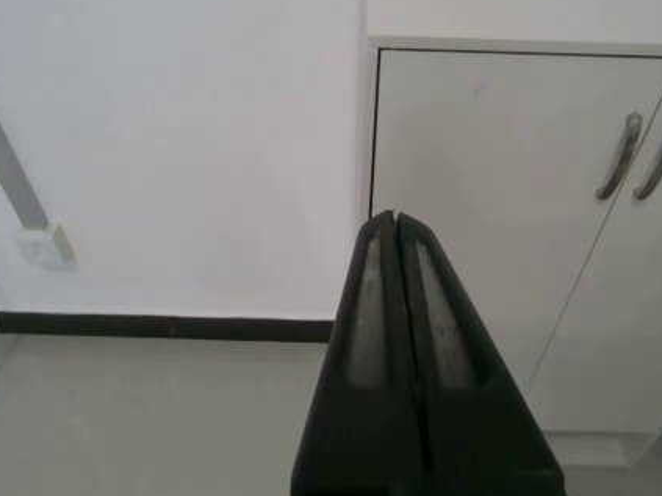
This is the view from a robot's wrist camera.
Could you check which is nearer to the camera, the spot at pixel (518, 75) or the spot at pixel (618, 437)?
the spot at pixel (518, 75)

Identify the one closer to the camera: the spot at pixel (388, 133) or the spot at pixel (47, 196).
the spot at pixel (388, 133)

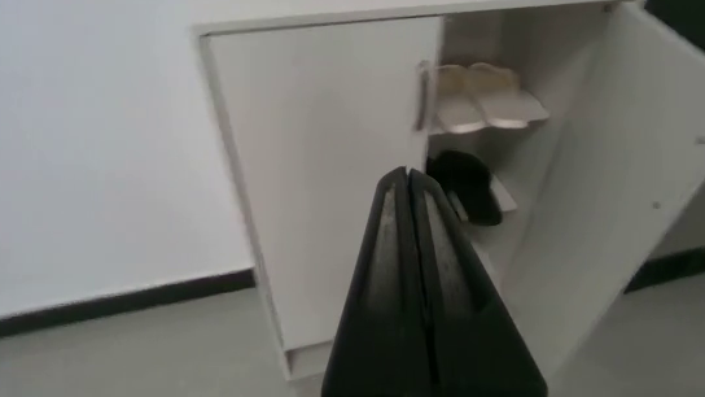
Could you check which is nearer to the camera, the spot at pixel (566, 179) or the spot at pixel (309, 217)?
the spot at pixel (309, 217)

Identify the one closer to the camera: the spot at pixel (507, 264) or the spot at pixel (703, 299).
the spot at pixel (507, 264)

